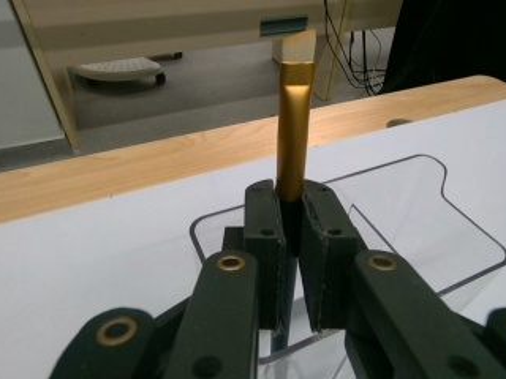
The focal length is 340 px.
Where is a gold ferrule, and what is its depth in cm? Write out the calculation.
Location: (296, 75)
Edge pixels: (292, 201), (297, 62)
Size in the image = sqrt((297 - 292)^2 + (201 - 62)^2) = 139 px
Actual size ≈ 3.9 cm
Depth = focal length * actual size / size in the image = 340 * 3.9 / 139 = 9.5 cm
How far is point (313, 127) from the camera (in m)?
0.414
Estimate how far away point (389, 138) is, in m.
0.369
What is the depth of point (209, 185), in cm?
30.2
